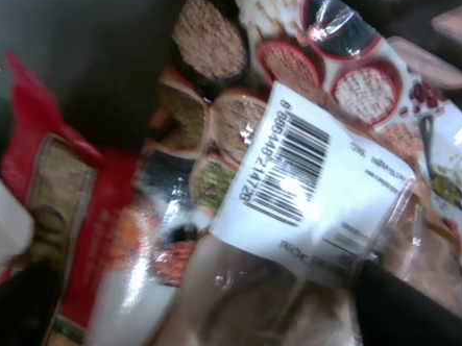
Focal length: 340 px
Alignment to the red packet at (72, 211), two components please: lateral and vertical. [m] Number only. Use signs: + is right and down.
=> (-0.032, -0.021)
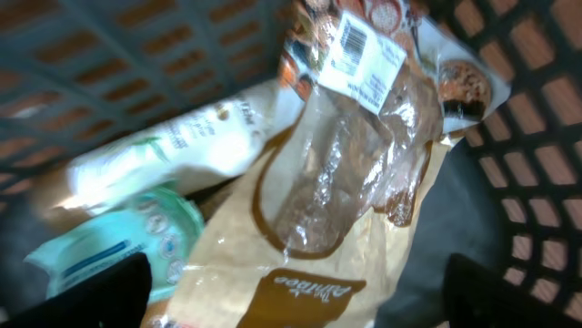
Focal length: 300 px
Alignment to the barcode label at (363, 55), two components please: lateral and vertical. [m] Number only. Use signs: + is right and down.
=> (0.039, -0.055)
